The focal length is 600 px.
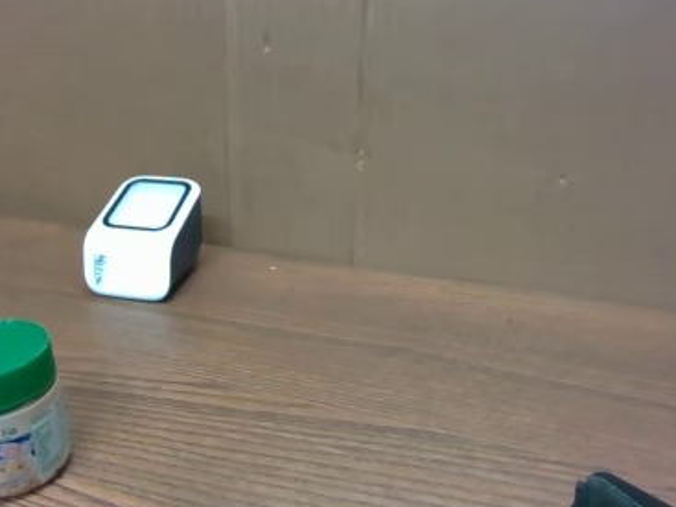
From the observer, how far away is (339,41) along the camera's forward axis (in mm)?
585

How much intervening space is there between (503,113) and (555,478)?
0.334 metres

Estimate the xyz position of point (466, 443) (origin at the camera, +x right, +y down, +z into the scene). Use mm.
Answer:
(83, 124, 392)

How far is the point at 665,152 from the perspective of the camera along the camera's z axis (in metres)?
0.543

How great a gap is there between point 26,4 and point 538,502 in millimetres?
723

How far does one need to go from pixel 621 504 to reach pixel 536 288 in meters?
0.556

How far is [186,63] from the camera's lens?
0.639 m

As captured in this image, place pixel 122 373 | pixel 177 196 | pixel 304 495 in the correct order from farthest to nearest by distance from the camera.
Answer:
pixel 177 196 → pixel 122 373 → pixel 304 495

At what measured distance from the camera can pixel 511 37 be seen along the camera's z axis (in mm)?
544

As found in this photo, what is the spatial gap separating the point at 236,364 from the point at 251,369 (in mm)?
15

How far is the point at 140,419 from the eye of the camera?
0.395 meters

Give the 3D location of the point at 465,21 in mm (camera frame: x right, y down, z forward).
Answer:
(111, -205, 550)

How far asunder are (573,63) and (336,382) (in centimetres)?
34.2

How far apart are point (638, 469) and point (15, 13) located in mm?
768

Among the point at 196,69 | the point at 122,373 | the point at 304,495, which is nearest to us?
the point at 304,495

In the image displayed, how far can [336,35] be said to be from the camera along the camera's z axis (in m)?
0.585

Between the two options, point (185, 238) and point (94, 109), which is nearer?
point (185, 238)

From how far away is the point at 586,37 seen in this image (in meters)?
0.529

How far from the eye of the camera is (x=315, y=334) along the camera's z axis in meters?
0.515

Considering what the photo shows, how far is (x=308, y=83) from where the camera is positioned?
609mm

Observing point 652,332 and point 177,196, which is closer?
point 652,332

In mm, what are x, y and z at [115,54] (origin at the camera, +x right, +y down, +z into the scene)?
(-251, -223, 662)

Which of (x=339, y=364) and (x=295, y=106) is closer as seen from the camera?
(x=339, y=364)
